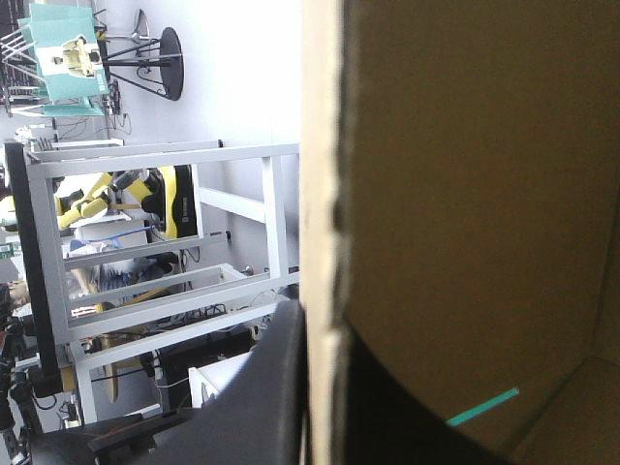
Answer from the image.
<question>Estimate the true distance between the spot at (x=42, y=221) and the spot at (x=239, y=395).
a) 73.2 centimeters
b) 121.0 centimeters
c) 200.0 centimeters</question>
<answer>c)</answer>
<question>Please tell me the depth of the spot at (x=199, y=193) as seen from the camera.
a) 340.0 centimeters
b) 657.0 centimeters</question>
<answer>a)</answer>
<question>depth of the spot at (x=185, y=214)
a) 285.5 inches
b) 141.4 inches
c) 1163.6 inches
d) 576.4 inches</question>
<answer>b)</answer>
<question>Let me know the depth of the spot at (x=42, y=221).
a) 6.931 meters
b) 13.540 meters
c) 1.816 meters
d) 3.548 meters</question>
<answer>c)</answer>
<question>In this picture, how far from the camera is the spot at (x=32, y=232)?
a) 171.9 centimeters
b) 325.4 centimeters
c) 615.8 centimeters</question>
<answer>a)</answer>
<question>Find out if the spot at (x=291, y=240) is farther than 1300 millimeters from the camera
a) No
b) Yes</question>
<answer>b)</answer>
